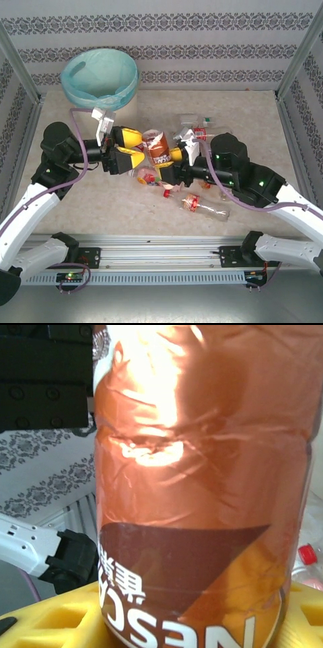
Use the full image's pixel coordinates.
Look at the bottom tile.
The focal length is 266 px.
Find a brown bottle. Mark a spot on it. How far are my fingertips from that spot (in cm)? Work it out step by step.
Where the fingertips would meet: pixel (195, 589), depth: about 9.3 cm
Brown bottle: pixel (206, 480), depth: about 5.0 cm
Forward = object depth - fingertip depth = 5.0 - 9.3 = -4.3 cm
Right of the fingertips: about 0.2 cm
Down from the fingertips: about -3.7 cm
Distance = sqrt(forward^2 + right^2 + down^2) = sqrt((-4.3)^2 + 0.2^2 + (-3.7)^2) = 5.7 cm
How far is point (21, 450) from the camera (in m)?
0.595
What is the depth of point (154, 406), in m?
0.050
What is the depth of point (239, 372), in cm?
4.7
